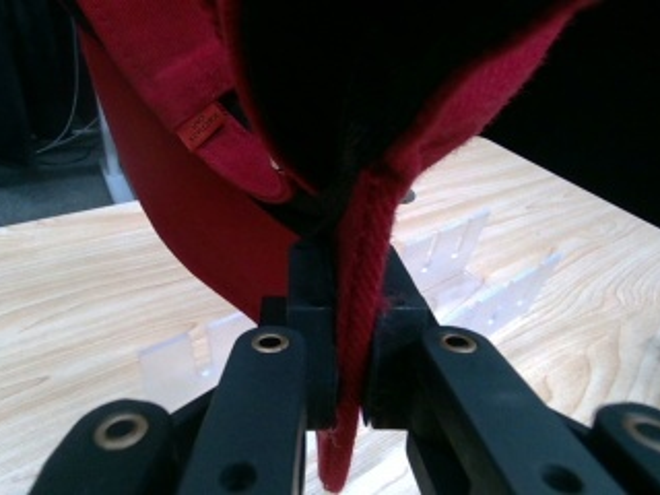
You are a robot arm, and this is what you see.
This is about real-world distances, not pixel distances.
The spot at pixel column 510, row 223 and the spot at pixel column 48, row 25 sit about 168.6 cm from each other.
The distance from the camera to the spot at pixel column 510, row 223 is 50.3 cm.
The range from the camera to the spot at pixel column 44, row 64 is 149.2 cm.
